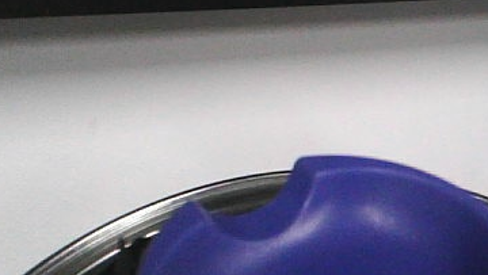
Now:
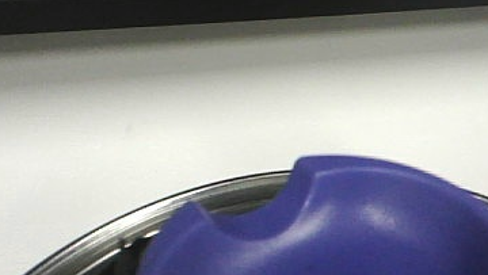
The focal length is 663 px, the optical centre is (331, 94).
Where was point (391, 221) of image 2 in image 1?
moved
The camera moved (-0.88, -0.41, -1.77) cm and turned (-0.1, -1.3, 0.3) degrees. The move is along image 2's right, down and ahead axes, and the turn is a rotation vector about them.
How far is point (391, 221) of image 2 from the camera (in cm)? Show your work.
Same point in image 1: it moved, so can't triangulate
Depth by eye ≈ 10.3 cm
